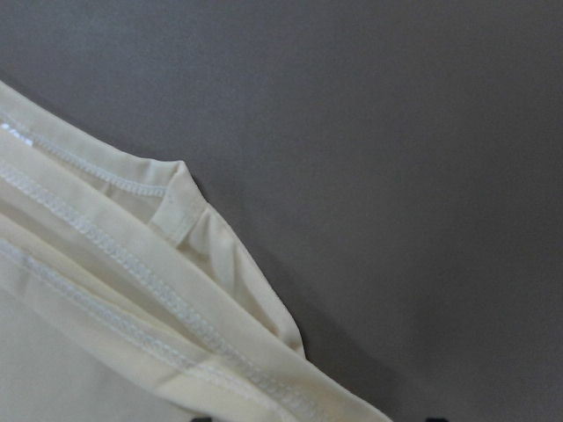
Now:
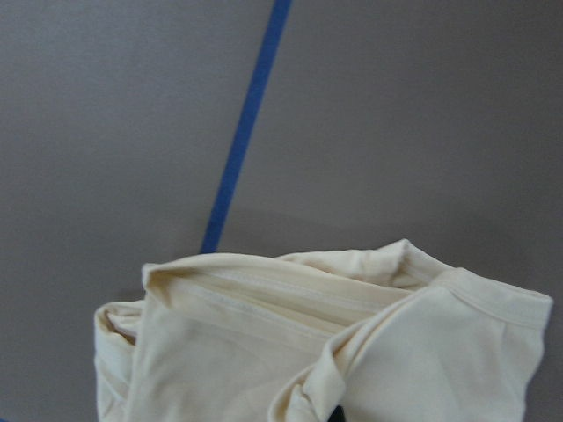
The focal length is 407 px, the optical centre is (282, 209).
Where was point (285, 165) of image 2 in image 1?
[22, 19]
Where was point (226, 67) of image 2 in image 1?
out of view
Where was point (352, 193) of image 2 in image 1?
[86, 72]
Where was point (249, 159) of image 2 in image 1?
out of view
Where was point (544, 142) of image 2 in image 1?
[332, 72]
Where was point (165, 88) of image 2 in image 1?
out of view
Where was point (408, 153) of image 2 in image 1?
[168, 42]
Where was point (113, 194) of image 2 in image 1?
out of view
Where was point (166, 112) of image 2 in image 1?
out of view
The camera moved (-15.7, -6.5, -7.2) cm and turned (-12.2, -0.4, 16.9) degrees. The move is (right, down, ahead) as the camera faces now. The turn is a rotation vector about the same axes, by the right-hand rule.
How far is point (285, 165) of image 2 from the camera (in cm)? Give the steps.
In image 1: (22, 19)
Lens distortion: small
Corrected for the turn = (22, 19) rotated by (12.2, 0.4, -16.9) degrees = (-65, 1)
Disparity in x = -65 - 285 = -350 px
Pixels from centre = -65 - 282 = -347 px
Depth = (focal length · move right - pixels from centre · move ahead) / disparity = (407 · (-15.7) - (-347) · (-7.2)) / (-350) = (-6389.9 - 2498.4) / (-350) = -8888.3 / (-350) = 25.4 cm
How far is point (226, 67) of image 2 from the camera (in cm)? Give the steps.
In image 1: out of view, so can't triangulate
Depth by eye ≈ 25.0 cm
